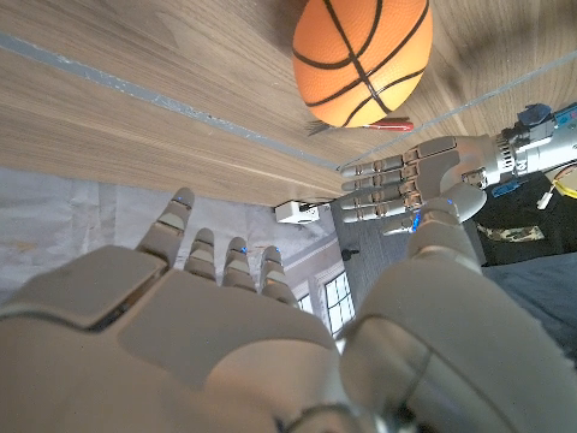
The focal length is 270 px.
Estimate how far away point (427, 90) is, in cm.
40.4
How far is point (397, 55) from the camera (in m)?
0.19
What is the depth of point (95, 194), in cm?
49.3
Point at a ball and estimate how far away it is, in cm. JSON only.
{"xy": [361, 37], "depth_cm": 18.8}
